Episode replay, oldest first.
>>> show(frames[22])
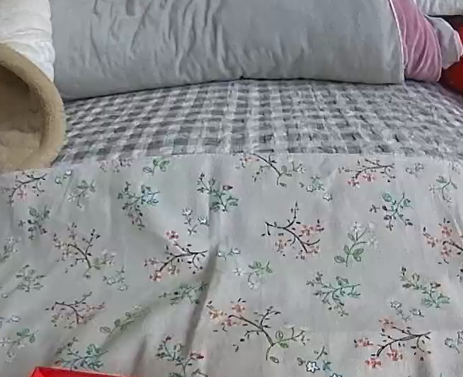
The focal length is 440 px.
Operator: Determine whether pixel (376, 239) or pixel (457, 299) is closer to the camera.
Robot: pixel (457, 299)
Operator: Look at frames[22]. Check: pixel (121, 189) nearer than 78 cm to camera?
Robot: yes
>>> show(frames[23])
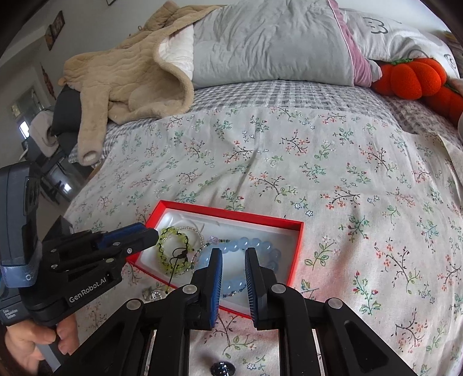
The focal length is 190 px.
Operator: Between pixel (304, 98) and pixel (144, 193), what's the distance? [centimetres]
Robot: 42.5 cm
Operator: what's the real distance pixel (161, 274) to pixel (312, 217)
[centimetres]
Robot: 18.9 cm
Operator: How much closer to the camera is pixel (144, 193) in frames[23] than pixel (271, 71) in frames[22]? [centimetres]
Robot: 34.6 cm
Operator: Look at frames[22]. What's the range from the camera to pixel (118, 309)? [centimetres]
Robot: 35.1 cm
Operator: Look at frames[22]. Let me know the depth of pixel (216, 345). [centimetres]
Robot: 29.2 cm
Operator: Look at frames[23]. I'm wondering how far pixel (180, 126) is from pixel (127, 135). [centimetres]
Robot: 25.9 cm
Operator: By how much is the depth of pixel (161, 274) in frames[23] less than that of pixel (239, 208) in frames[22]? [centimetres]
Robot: 24.5 cm
